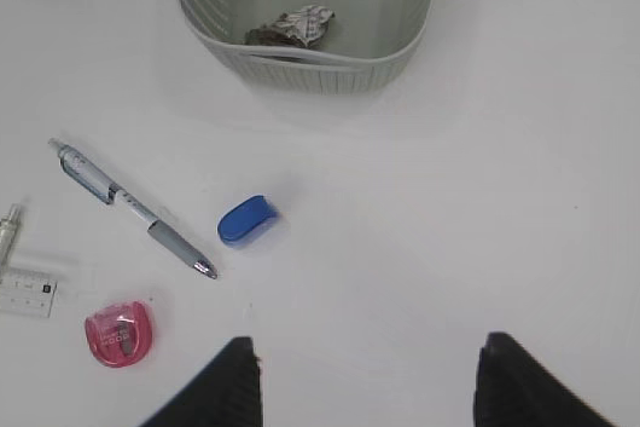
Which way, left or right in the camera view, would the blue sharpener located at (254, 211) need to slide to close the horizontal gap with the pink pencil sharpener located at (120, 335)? Left.
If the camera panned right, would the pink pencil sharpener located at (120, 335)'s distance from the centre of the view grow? Yes.
